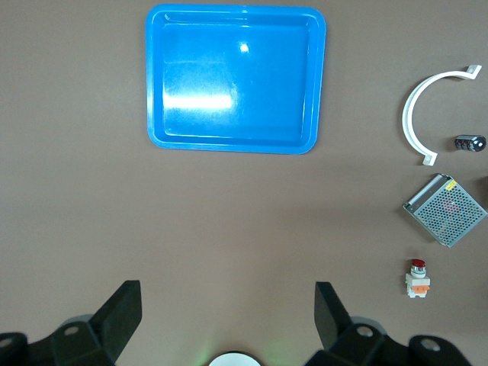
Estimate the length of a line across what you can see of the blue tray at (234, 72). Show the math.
True size ≈ 33.3 cm
Edge pixels: (147, 76), (321, 81)
Size in the image = √((321 − 147)² + (81 − 76)²) = 174 px
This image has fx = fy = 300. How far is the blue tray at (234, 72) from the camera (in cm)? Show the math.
Distance = focal length × true size ÷ size in the image = 300 × 33.3 ÷ 174 = 57.4 cm
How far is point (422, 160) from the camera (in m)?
0.60
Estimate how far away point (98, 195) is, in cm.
64.4
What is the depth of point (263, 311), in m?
0.69
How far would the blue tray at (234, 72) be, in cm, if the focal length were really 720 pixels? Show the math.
Distance = focal length × true size ÷ size in the image = 720 × 33.3 ÷ 174 = 137.8 cm
